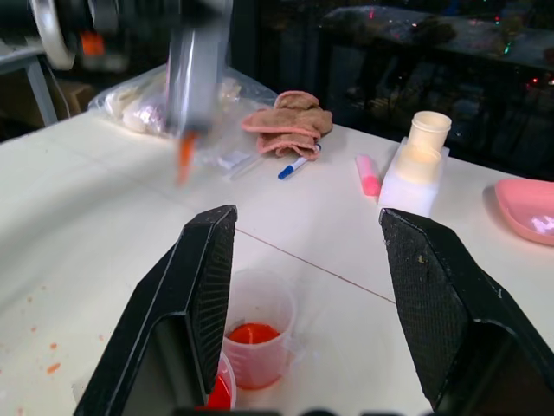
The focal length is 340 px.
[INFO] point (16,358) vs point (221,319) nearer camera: Point (221,319)
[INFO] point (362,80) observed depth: 1055 mm
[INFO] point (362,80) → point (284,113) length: 514 mm
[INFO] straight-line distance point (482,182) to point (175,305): 629 mm
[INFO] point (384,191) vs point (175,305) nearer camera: Point (175,305)
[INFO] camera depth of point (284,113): 660 mm
